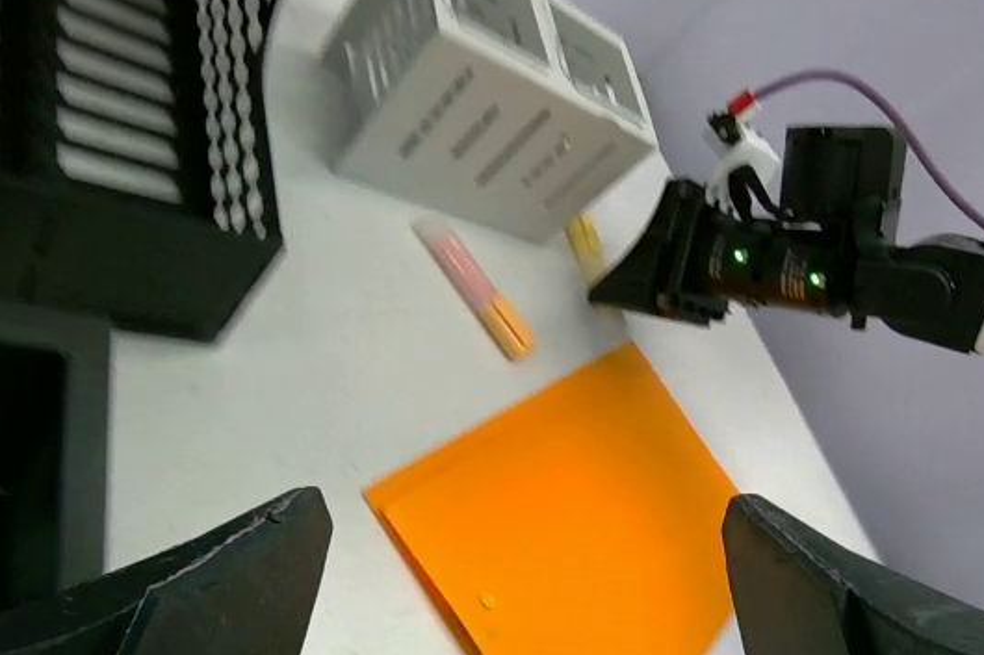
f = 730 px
<question>how much further forward from the jaw tips to the folder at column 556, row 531
Answer in inches. Answer in a sentence.</question>
<answer>The forward distance from the fingertips along the gripper's pointing direction to the folder is 6.3 inches.</answer>
<question>Is the marker at column 491, row 307 less than 30 inches away from the gripper tips or not? True or false?</question>
<answer>true</answer>
<question>How much does the wrist need to advance for the fingertips to be even with the white slotted box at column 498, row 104? Answer in inches. Answer in a sentence.</question>
<answer>Moving straight along its axis, the tool tip reaches the level of the white slotted box after 14.5 inches.</answer>
<question>is it lined up with the white slotted box within 2 inches or not
True or false?</question>
<answer>false</answer>
<question>how far r the fingers from the organizer at column 123, row 205
Answer in inches. Answer in a sentence.</question>
<answer>The Euclidean distance from the gripper fingertips to the organizer at column 123, row 205 is 8.7 inches.</answer>
